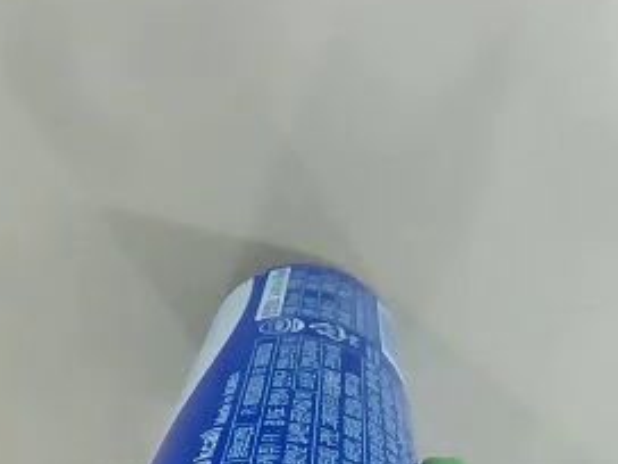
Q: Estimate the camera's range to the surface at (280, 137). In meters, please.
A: Looks like 0.210 m.
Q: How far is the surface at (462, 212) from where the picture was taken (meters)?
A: Around 0.215 m.
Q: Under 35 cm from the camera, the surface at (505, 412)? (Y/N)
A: Y
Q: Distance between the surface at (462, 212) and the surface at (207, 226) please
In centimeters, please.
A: It comes to 6.7 cm.
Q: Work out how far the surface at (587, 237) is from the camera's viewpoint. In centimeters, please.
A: 21.7 cm.
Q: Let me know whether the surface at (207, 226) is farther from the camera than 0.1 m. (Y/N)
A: Y
